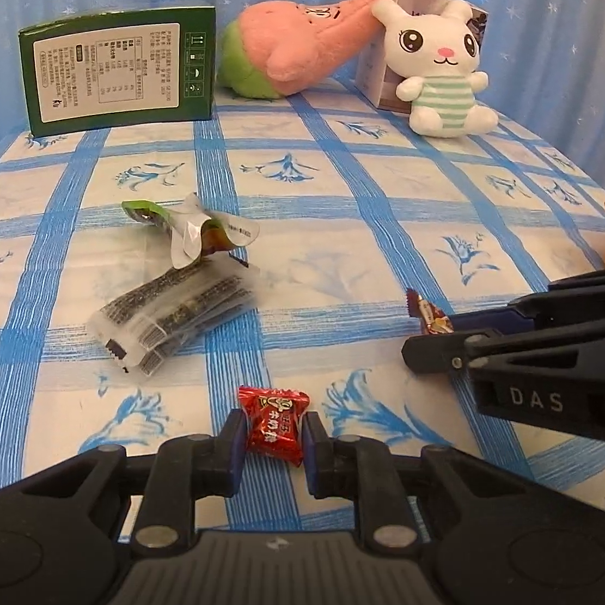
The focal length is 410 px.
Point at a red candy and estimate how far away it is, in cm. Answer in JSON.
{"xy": [274, 427], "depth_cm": 15.1}
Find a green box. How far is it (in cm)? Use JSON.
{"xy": [118, 70], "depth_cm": 32.5}
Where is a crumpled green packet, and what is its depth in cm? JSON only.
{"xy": [192, 228], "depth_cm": 17.6}
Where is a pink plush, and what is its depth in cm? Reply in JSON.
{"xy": [304, 43], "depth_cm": 38.2}
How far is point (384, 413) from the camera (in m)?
0.184
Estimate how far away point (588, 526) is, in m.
0.050
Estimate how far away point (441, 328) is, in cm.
18.0
